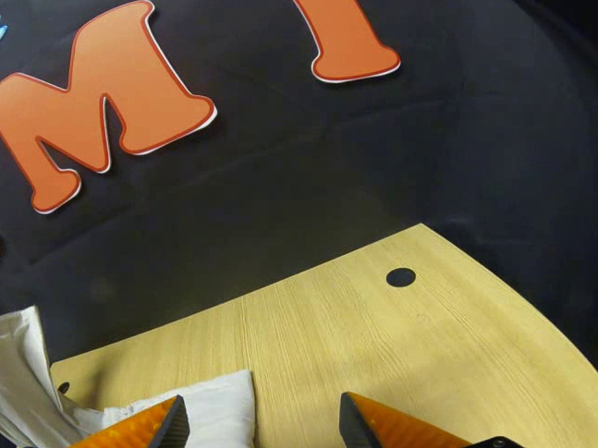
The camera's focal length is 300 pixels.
Question: For this image, determine the depth of the remainder located at <208, 438>. I need it in mm.
Answer: about 259 mm

Question: Q: distance between the worktop located at <448, 349> and the remainder located at <208, 438> in mm?
Answer: about 341 mm

Question: What's the straight distance from the surface at <165, 116> over to the surface at <34, 275> in mm?
Answer: about 465 mm

